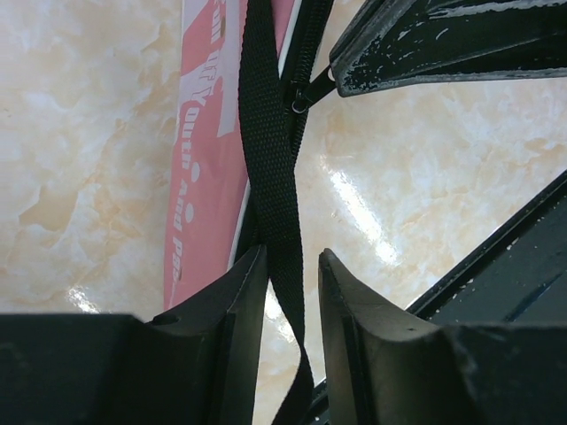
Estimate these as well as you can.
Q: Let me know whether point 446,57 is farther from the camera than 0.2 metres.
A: No
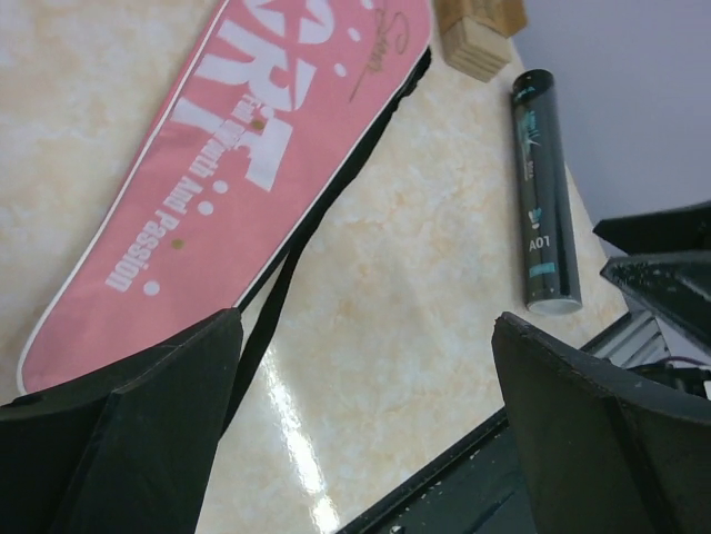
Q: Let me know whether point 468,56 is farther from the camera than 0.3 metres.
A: Yes
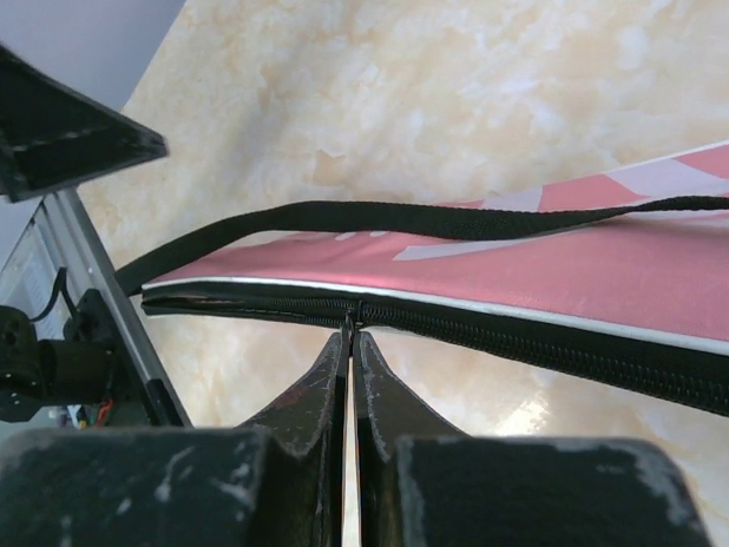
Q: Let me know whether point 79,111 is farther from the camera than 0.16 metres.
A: Yes
